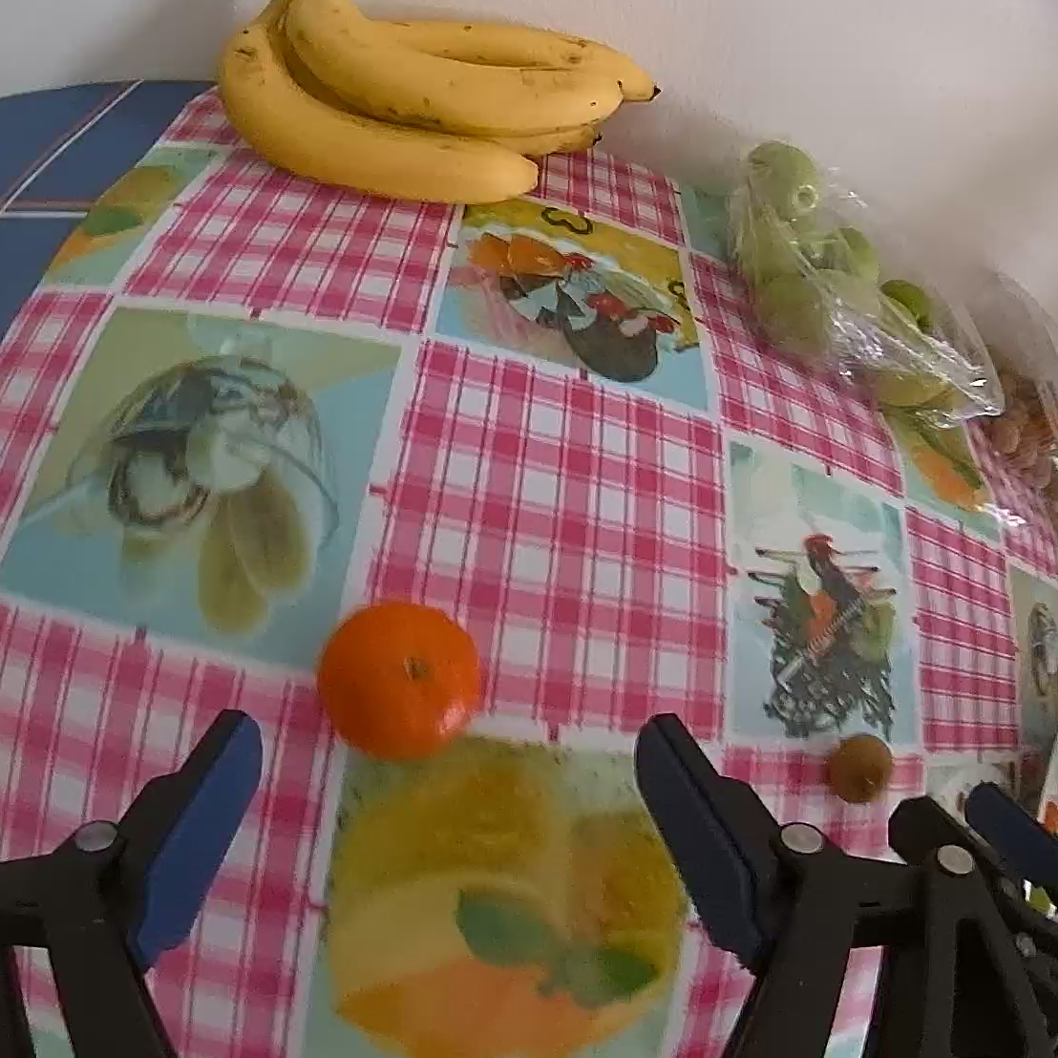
How much is the width of the tangerine at 399,676?
Answer: 3.8 cm or so.
Tell me: the green fruit at 781,176 or the tangerine at 399,676, which is nearer the camera?
Answer: Closer: the tangerine
If you measured straight from the green fruit at 781,176 to the tangerine at 399,676 with a ruler, what would you get?
Answer: Around 29.2 cm, point to point.
